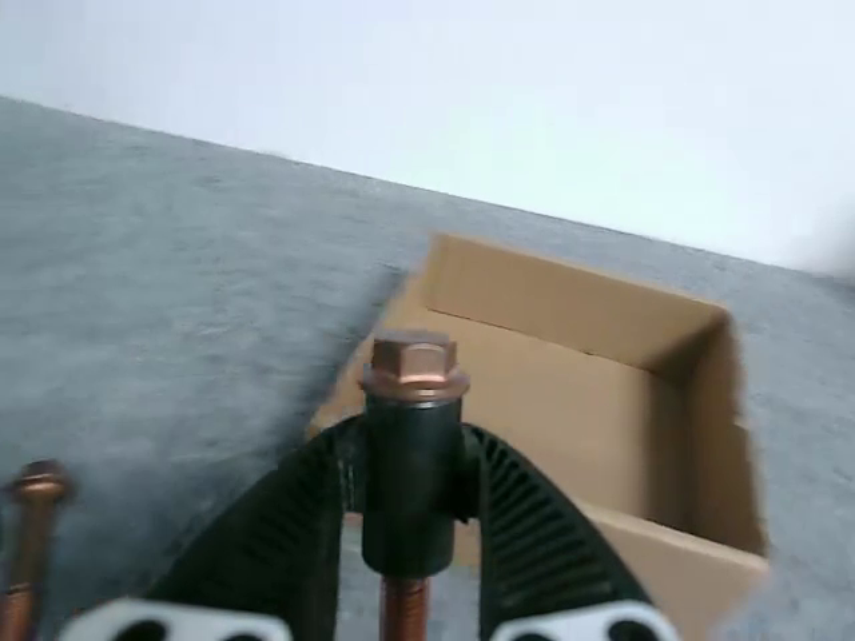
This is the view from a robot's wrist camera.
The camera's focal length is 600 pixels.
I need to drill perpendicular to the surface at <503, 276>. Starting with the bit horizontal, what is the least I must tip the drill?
1°.
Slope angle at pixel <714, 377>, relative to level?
89°.
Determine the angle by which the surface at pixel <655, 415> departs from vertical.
90°.
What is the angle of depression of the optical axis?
37°.
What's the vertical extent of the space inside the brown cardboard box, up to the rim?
5.0 cm.
